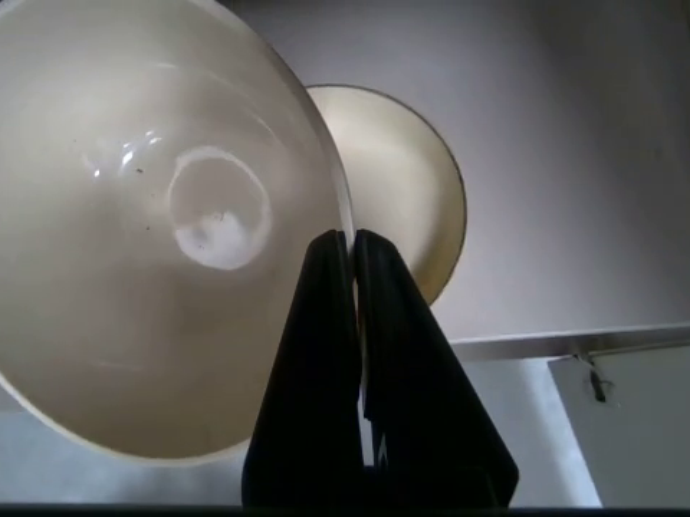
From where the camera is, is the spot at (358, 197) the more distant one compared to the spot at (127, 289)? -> Yes
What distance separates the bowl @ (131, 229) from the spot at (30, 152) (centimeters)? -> 4.6
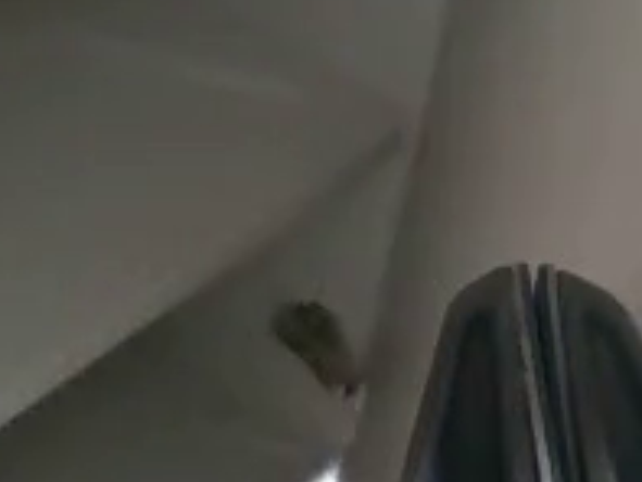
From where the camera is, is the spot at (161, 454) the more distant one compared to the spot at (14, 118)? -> Yes
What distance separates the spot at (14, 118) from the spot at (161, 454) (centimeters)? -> 27.8
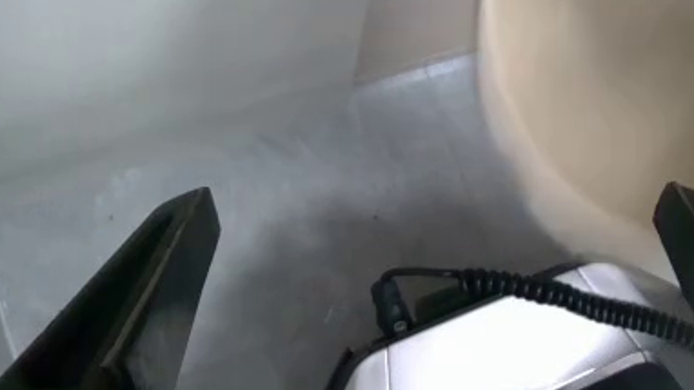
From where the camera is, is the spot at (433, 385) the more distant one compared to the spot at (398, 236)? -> No
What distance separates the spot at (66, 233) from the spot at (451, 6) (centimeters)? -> 49.1
